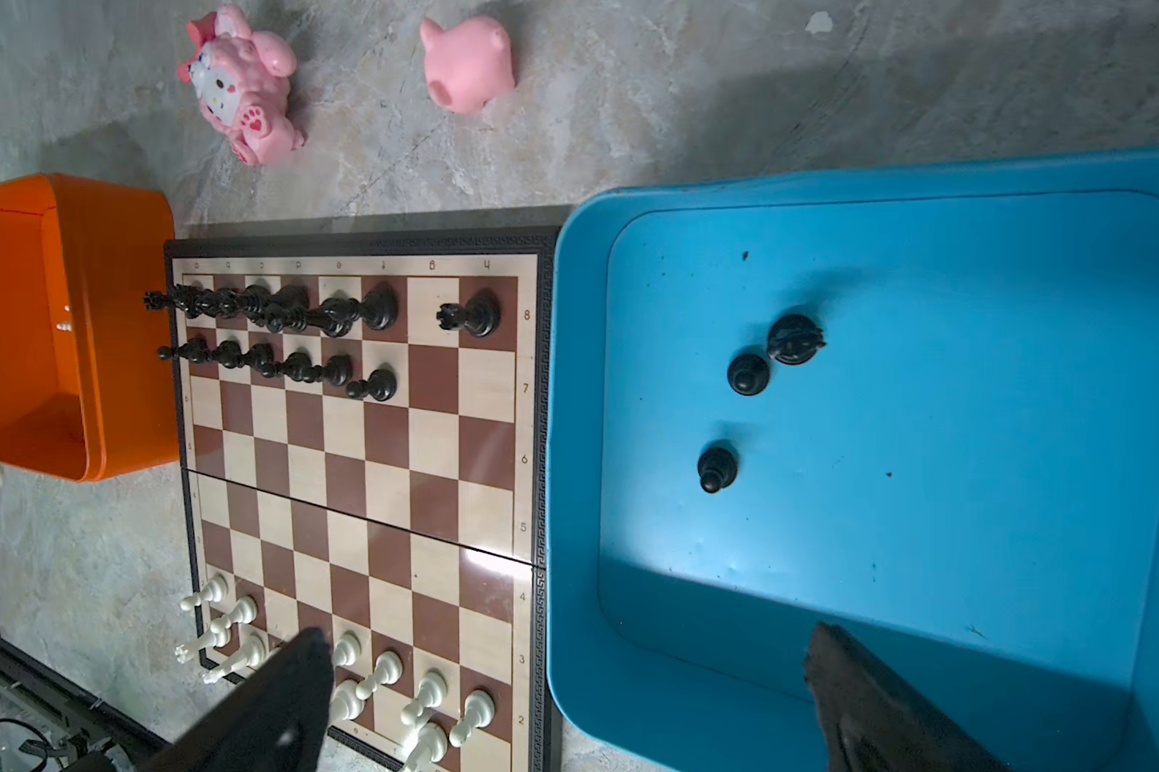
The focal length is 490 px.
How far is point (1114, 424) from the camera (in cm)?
15.4
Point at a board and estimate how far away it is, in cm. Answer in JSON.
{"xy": [365, 512], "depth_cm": 27.3}
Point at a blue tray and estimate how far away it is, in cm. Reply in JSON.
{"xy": [983, 499], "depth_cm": 16.9}
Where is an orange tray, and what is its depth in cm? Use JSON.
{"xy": [23, 225], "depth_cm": 40.4}
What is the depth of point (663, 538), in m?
0.218
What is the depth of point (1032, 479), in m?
0.163
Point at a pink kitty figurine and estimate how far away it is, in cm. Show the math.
Position in the image: (243, 63)
Edge pixels: (201, 112), (293, 55)
Apparent size = √((293 − 201)² + (112 − 55)²) = 108 px
Actual size ≈ 5.8 cm
Distance from the camera = focal length × actual size / apparent size = 490 × 5.8 / 108 = 26.3 cm
